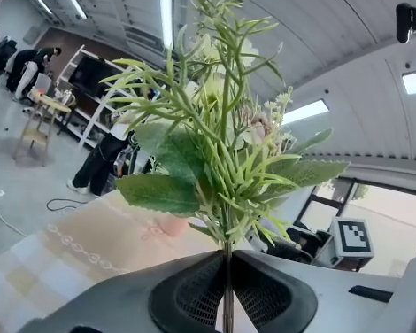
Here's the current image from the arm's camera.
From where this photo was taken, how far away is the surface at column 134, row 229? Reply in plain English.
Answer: Estimated at 0.25 meters.
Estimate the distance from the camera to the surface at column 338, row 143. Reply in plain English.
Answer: I'd say 1.99 meters.
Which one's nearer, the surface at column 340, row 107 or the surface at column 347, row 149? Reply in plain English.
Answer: That would be the surface at column 340, row 107.
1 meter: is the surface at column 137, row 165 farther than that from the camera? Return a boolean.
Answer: true
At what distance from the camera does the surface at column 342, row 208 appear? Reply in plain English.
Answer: Approximately 1.88 meters.
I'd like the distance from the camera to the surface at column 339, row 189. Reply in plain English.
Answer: Somewhere near 2.14 meters.
